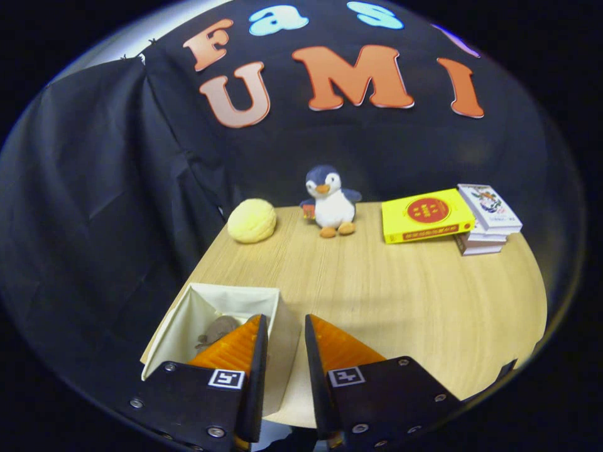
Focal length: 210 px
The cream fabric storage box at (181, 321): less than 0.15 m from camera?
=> no
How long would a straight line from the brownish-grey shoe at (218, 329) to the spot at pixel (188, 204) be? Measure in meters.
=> 0.86 m
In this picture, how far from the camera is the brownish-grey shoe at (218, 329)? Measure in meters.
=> 0.34 m
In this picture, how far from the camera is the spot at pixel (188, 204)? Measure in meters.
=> 0.98 m
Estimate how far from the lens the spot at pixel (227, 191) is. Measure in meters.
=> 1.07 m
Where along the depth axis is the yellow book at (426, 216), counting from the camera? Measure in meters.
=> 0.51 m
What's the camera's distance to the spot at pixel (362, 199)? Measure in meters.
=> 0.82 m
